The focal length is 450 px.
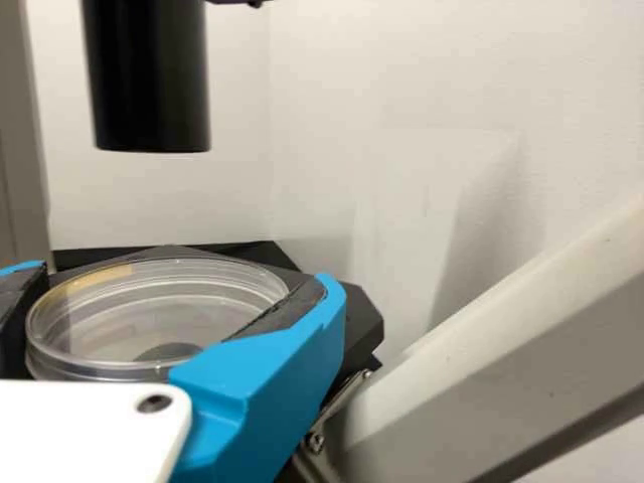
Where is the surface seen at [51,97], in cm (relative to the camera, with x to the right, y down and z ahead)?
(-35.1, -18.7, 59.4)

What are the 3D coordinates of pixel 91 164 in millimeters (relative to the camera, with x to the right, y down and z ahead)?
(-319, -106, 631)

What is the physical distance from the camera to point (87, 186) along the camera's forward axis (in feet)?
2.086

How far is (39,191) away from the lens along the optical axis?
0.879 ft

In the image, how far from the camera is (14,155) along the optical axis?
0.255m

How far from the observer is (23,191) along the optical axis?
26.2cm

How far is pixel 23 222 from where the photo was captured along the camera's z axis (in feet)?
0.866

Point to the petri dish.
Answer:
(162, 313)

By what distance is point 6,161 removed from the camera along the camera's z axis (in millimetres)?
253

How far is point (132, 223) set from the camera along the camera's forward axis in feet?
2.195

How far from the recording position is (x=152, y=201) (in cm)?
67.3
